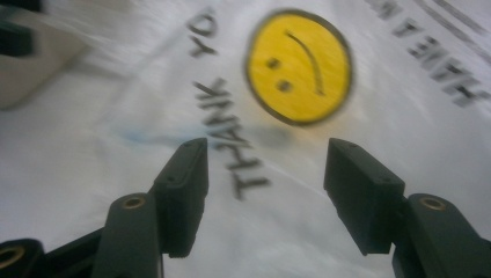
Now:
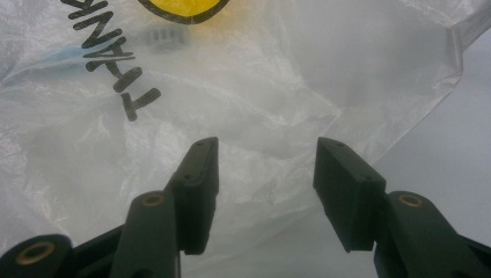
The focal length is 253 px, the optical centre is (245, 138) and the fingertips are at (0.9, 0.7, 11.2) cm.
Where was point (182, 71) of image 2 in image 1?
[287, 166]
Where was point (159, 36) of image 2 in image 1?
[268, 131]
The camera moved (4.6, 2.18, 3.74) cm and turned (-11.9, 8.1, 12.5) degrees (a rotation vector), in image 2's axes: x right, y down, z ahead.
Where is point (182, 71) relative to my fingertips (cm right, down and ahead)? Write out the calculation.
Match in image 1: (287, 166)
Lens distortion: small
Corrected for the turn = (287, 166) rotated by (11.9, -8.1, -12.5) degrees = (250, 108)
Disparity in x = 250 − 182 = 68 px
Pixels from centre = 250 − 245 = 5 px
Depth = (focal length × move right − pixels from centre × move ahead) / disparity = (253 × 4.6 − 5 × 3.74) / 68 = (1163.8 − 18.7) / 68 = 1145.1 / 68 = 16.8 cm
Right of the camera = (x − centre x) × depth / focal length = (182 − 245) × 16.8 / 253 = -4.2 cm
Down from the camera = (y − centre y) × depth / focal length = (71 − 138) × 16.8 / 253 = -4.4 cm
From the fingertips = (right, down, depth) − fingertips = (-4.2, -4.4, 16.8) − (0.9, 0.7, 11.2) = (-5.1, -5.1, 5.6) cm
Is that point where the fingertips would close? no
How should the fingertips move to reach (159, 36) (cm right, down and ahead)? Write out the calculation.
Match in image 1: (268, 131)
Lens distortion: small
Corrected for the turn = (268, 131) rotated by (11.9, -8.1, -12.5) degrees = (224, 77)
Disparity in x = 224 − 159 = 65 px
Pixels from centre = 224 − 245 = -21 px
Depth = (focal length × move right − pixels from centre × move ahead) / disparity = (253 × 4.6 − (-21) × 3.74) / 65 = (1163.8 − (-78.54)) / 65 = 1242.34 / 65 = 19.1 cm
Right of the camera = (x − centre x) × depth / focal length = (159 − 245) × 19.1 / 253 = -6.5 cm
Down from the camera = (y − centre y) × depth / focal length = (36 − 138) × 19.1 / 253 = -7.7 cm
From the fingertips = (right, down, depth) − fingertips = (-6.5, -7.7, 19.1) − (0.9, 0.7, 11.2) = (-7.4, -8.4, 7.9) cm
Is that point where the fingertips would close? no
